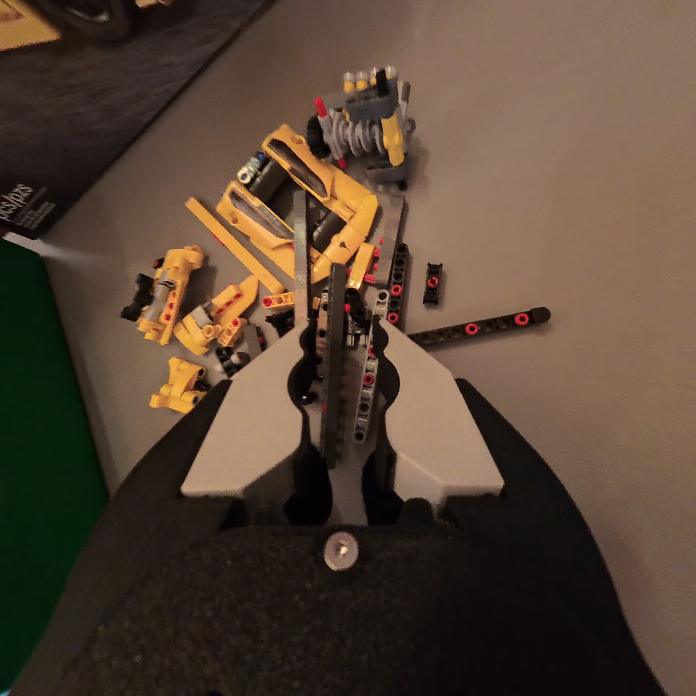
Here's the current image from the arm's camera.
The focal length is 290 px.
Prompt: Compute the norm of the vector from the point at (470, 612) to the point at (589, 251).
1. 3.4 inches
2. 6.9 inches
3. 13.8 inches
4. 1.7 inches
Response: 2. 6.9 inches

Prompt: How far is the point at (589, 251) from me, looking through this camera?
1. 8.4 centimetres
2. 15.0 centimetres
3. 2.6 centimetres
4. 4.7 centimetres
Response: 2. 15.0 centimetres

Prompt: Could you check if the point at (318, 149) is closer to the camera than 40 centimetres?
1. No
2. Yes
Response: 2. Yes

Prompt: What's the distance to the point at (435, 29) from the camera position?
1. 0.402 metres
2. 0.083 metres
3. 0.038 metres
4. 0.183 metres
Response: 4. 0.183 metres

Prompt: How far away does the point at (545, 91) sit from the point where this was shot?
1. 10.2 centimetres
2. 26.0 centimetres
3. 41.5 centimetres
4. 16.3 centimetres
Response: 4. 16.3 centimetres

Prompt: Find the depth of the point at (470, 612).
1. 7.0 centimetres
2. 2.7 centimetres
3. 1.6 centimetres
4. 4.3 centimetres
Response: 4. 4.3 centimetres

